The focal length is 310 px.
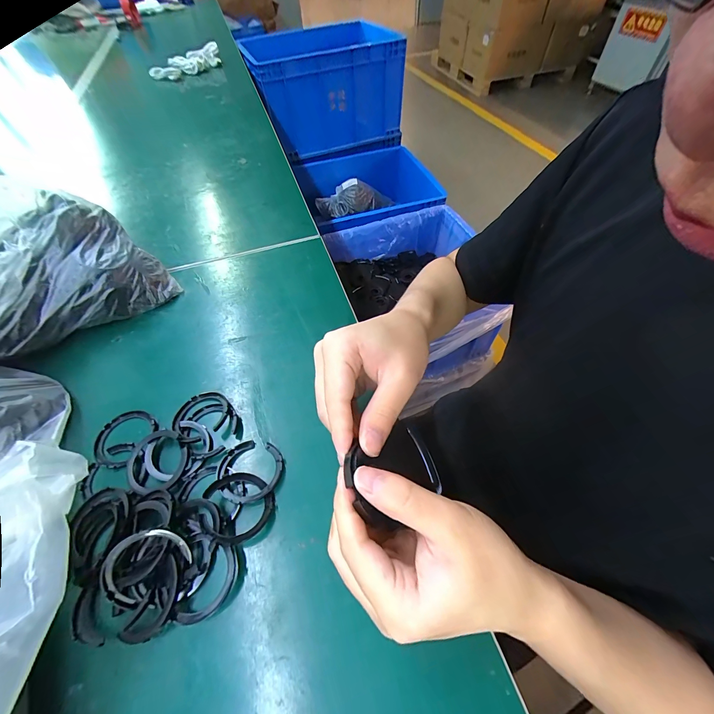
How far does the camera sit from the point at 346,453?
18.9 centimetres

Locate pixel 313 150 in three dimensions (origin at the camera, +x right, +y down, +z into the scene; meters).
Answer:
(-0.164, -0.781, 1.166)

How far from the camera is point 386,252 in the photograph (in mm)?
1003

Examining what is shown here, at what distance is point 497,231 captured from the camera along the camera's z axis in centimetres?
34.9

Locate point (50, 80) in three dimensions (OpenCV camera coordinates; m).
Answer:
(-1.550, -1.398, 1.559)

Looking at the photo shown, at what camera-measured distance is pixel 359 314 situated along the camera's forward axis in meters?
0.853

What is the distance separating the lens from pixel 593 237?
0.211m

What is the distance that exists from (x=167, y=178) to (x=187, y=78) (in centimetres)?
51.5

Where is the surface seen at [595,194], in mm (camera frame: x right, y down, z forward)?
(169, -115, 218)

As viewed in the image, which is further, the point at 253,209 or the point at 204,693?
the point at 253,209

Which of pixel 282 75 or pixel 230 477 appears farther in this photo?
pixel 282 75

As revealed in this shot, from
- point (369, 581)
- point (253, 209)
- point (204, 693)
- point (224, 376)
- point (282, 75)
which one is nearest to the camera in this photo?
point (369, 581)

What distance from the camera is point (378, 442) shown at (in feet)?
0.625

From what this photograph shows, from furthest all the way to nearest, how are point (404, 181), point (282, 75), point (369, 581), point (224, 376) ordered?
point (404, 181) → point (282, 75) → point (224, 376) → point (369, 581)

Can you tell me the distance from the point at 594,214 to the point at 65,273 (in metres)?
0.466

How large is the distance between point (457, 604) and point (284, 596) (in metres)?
0.122

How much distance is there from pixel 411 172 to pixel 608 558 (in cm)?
140.1

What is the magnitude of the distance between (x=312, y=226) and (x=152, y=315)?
9.34 inches

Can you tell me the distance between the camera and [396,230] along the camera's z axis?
970 millimetres

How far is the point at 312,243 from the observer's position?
16.76 inches

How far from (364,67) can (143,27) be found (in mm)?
710

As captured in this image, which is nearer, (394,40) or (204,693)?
(204,693)

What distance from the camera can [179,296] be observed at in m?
0.372
